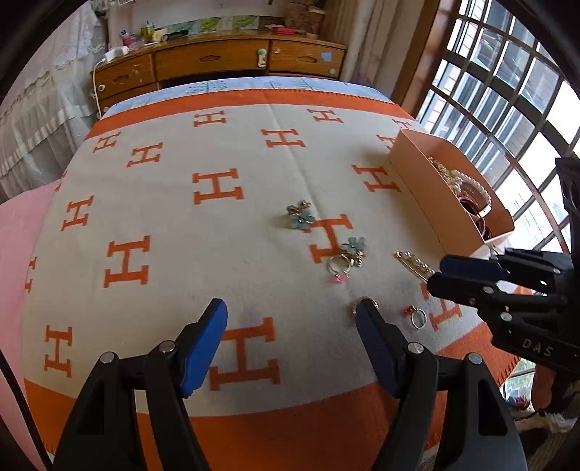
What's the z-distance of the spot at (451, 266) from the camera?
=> Roughly 14.2 cm.
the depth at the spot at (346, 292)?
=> Roughly 15.9 cm.
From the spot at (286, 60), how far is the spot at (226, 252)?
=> Roughly 97.4 cm.
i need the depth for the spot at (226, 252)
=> Roughly 16.4 cm.
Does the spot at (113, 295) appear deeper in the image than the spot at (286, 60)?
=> No.
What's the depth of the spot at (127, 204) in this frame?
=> Roughly 17.6 cm.
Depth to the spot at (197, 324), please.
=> Roughly 9.0 cm.
